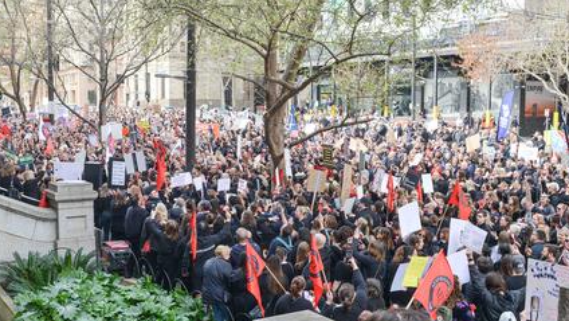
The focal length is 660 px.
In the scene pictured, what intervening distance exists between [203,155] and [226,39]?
8415 millimetres

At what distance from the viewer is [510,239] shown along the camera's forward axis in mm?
10121

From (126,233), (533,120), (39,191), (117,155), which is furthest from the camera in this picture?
(533,120)

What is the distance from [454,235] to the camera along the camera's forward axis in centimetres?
990

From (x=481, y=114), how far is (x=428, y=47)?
146 feet

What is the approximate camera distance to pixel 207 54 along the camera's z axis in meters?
19.3

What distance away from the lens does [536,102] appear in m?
56.3

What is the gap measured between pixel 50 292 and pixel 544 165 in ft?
57.5

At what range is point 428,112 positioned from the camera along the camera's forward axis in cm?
6799

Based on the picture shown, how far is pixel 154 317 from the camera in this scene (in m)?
8.23

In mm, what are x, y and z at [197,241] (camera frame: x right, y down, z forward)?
(-1389, 1288, 10552)

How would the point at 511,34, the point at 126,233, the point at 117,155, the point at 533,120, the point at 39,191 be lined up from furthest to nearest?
the point at 533,120
the point at 511,34
the point at 117,155
the point at 39,191
the point at 126,233

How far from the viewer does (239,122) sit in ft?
102

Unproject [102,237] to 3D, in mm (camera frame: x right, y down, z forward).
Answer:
(-3469, 1459, 12467)

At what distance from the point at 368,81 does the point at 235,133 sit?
58.6ft

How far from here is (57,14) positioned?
90.2ft

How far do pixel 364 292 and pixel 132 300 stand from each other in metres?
3.21

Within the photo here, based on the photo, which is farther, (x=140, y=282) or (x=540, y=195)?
(x=540, y=195)

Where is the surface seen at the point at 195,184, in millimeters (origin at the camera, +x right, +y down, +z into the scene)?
(-2033, 549, 14937)

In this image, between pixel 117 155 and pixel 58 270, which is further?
pixel 117 155

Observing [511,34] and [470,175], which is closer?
[470,175]

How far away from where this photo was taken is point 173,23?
20.0 m

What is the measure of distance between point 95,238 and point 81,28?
58.6ft
